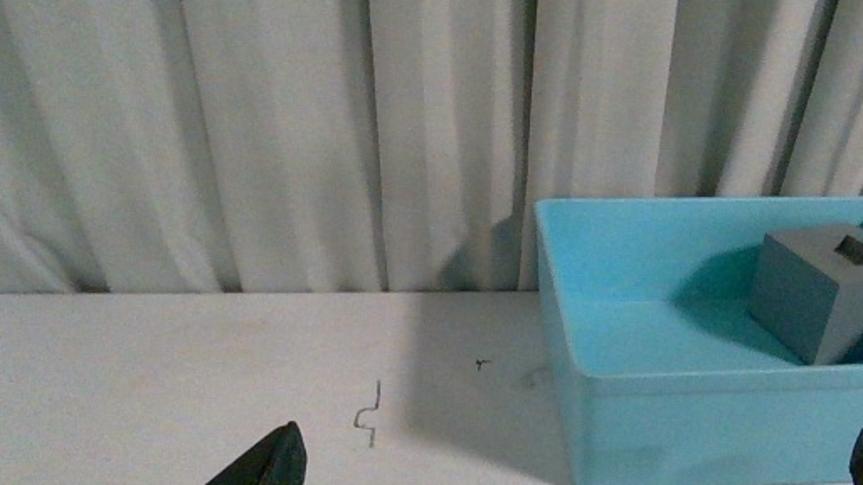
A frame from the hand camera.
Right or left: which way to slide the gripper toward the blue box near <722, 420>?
Right.
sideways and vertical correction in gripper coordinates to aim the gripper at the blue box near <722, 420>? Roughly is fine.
0.12 m right, 0.19 m down.
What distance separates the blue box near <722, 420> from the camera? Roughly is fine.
Roughly 0.39 m.
